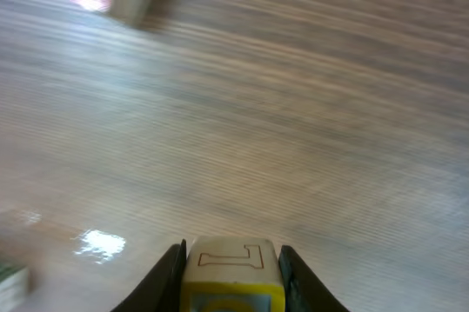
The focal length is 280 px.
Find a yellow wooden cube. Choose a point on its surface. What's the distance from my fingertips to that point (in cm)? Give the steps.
Where the fingertips would meet: pixel (233, 259), depth ~ 9.5 cm
Yellow wooden cube: pixel (231, 277), depth ~ 7.5 cm
Ahead = object depth - fingertip depth = 7.5 - 9.5 = -2.0 cm
Right of the fingertips ~ 0.0 cm
Down from the fingertips ~ -0.2 cm
Total distance = sqrt(ahead**2 + right**2 + down**2) = sqrt((-2.0)**2 + 0.0**2 + (-0.2)**2) = 2.0 cm
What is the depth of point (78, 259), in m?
0.195
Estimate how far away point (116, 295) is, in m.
0.197
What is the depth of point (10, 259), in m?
0.204
